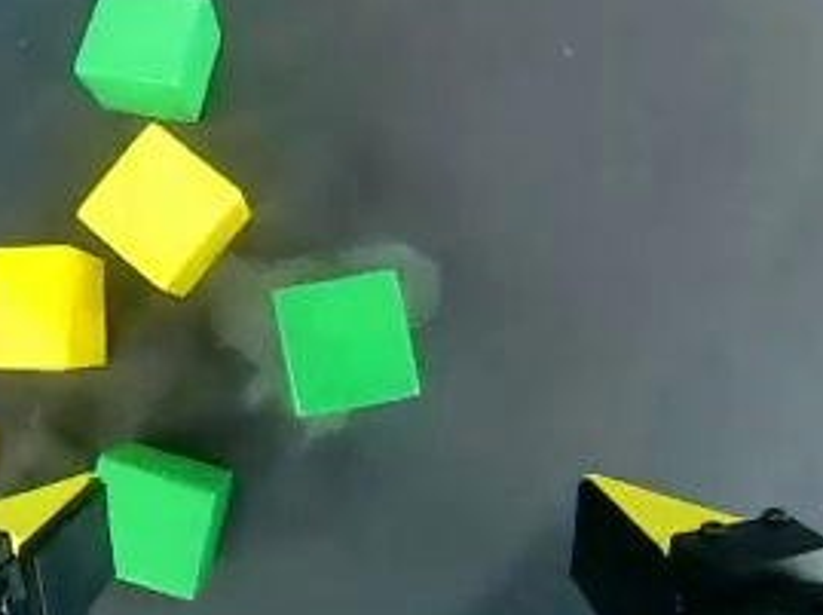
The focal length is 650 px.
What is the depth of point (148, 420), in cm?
16.5
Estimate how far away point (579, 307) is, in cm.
17.4
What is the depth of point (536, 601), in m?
0.162
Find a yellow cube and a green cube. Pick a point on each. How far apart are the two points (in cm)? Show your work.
Yellow cube: pixel (157, 206), depth ≈ 14.5 cm
Green cube: pixel (341, 328), depth ≈ 14.1 cm
Offset in the image plane ≈ 5.1 cm
Depth offset = 14.5 − 14.1 = 0.4 cm
Straight-line distance = √(offset in the image plane² + depth offset²) = √(5.1² + 0.4²) = 5.1 cm
